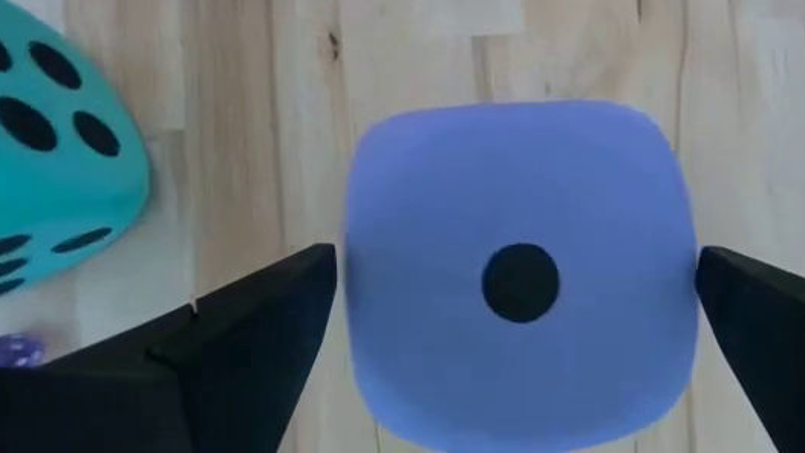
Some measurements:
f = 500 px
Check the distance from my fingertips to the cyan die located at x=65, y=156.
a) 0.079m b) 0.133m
b

